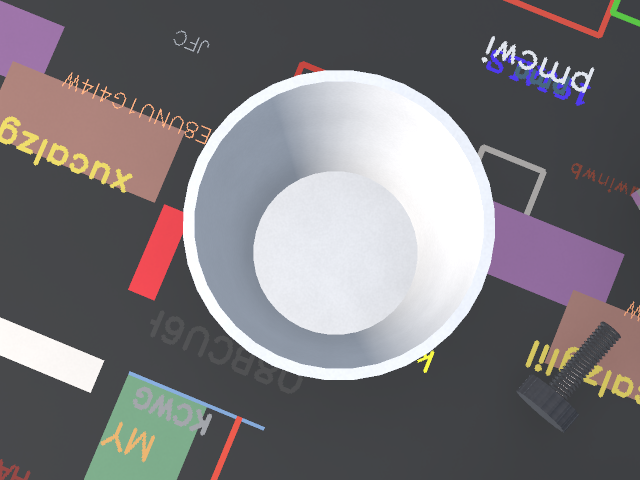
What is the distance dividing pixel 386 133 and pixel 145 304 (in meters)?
0.101

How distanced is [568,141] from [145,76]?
0.137 meters

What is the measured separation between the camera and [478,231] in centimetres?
41.4

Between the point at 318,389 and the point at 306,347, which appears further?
the point at 318,389

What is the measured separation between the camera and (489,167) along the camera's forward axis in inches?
19.47

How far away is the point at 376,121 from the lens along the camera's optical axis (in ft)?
1.439

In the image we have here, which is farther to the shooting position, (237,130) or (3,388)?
(3,388)

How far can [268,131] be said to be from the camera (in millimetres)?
435

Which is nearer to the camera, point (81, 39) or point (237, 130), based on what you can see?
point (237, 130)

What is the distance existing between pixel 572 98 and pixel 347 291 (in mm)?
96

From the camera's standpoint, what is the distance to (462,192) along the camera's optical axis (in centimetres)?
42.6

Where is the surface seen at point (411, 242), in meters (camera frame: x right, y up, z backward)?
(0.029, -0.001, -0.488)

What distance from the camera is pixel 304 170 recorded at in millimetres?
483

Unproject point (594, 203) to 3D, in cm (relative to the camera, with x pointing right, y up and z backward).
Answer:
(8.7, 1.2, -49.3)

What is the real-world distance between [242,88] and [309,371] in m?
0.126

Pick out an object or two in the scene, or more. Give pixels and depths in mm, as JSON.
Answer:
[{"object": "bolt", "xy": [567, 379], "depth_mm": 475}]

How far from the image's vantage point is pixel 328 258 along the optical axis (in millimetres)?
487

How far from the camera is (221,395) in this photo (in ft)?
1.598
